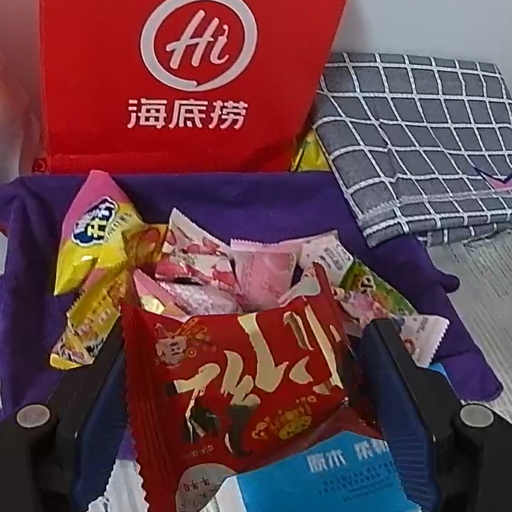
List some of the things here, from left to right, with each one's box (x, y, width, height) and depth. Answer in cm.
yellow snack packet: [50, 268, 82, 102], 22.7 cm
yellow snack packet: [55, 170, 90, 124], 28.7 cm
yellow snack packet: [123, 223, 45, 45], 31.2 cm
pink candy packet: [153, 280, 88, 35], 25.7 cm
pink candy packet: [155, 209, 83, 85], 31.5 cm
pink candy packet: [230, 238, 73, 73], 34.2 cm
yellow snack packet: [290, 129, 40, 43], 44.6 cm
green snack packet: [340, 259, 76, 56], 34.7 cm
pink candy packet: [392, 315, 57, 51], 27.5 cm

